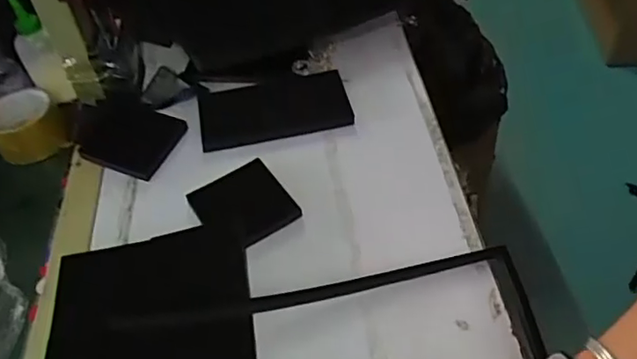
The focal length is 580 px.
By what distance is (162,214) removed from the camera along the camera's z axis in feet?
2.06

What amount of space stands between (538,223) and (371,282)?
1.53 meters

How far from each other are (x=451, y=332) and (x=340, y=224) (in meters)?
0.16

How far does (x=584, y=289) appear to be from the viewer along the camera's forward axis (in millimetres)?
1914

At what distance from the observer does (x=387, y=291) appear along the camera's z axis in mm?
548

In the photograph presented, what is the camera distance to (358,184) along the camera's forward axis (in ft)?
2.12

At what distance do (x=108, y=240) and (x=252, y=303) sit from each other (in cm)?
19.3

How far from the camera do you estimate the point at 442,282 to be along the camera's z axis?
0.56m

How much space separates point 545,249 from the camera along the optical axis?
6.219ft

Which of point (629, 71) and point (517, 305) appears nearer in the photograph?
point (517, 305)

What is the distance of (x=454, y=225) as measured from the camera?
23.87 inches

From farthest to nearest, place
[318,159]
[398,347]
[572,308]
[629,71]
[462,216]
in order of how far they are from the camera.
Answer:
[629,71] > [572,308] > [318,159] > [462,216] > [398,347]

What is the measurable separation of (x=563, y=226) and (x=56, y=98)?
65.52 inches

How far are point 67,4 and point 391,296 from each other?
0.46 meters

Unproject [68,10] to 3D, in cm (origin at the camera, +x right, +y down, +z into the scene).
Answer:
(-27.0, -18.3, 63.1)

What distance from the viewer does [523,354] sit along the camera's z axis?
50.3 centimetres

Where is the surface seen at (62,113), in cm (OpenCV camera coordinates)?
(-31.6, -8.1, 72.2)

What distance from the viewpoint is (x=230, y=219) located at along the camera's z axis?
1.990 feet

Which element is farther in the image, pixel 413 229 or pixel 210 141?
pixel 210 141

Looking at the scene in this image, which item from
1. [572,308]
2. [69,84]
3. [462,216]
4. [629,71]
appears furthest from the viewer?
[629,71]

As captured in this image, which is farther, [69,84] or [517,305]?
[69,84]

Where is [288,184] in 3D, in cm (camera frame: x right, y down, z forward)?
(-3.3, 0.5, 63.3)

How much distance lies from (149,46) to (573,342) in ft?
5.21
